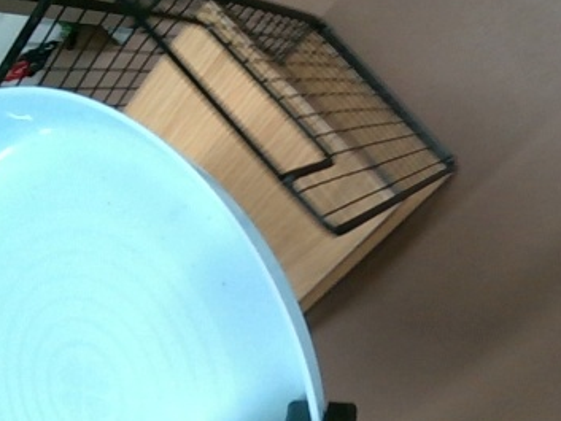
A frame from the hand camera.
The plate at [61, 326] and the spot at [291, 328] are 9.5 cm apart.
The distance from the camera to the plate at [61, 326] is 21.0 cm.
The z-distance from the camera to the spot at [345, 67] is 44.9 cm.
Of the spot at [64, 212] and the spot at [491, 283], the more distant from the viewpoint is the spot at [491, 283].
